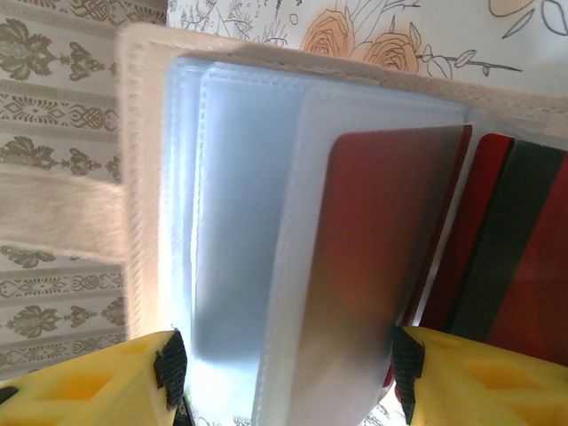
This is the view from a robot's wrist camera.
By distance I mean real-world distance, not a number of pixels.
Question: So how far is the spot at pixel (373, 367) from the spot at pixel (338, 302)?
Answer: 36mm

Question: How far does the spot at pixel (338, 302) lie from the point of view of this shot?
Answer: 83mm

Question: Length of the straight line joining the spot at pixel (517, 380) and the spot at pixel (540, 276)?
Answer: 23mm

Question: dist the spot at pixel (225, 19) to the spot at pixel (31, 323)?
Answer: 595mm

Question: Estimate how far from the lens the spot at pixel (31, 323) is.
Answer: 571mm

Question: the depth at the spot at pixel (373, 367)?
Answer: 105mm

